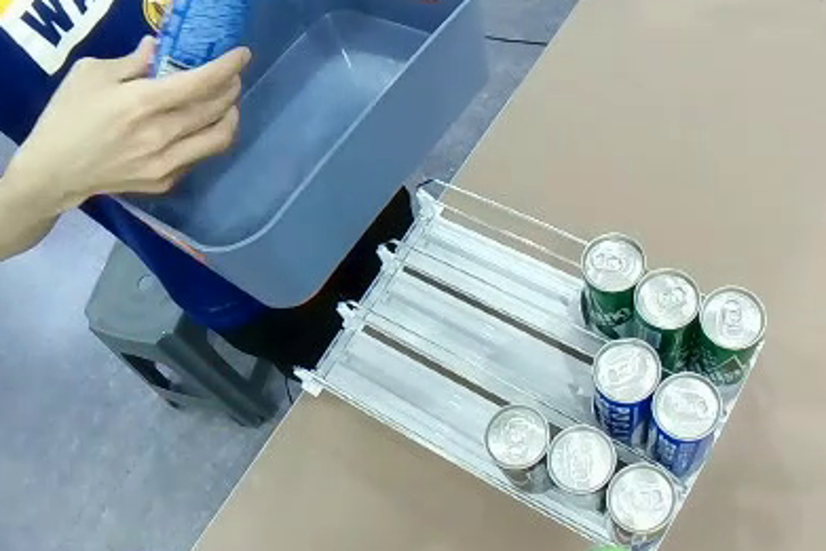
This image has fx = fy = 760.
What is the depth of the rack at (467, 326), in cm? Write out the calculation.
True span ≈ 25.8 cm
Edges: (456, 462), (575, 236)
Span in the image = √((575 − 456)² + (462 − 236)²) = 255 px
Depth = focal length × true span ÷ span in the image = 760 × 25.8 ÷ 255 = 76.9 cm
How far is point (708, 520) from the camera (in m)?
0.61
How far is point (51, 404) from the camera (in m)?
2.00
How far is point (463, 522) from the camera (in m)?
0.68
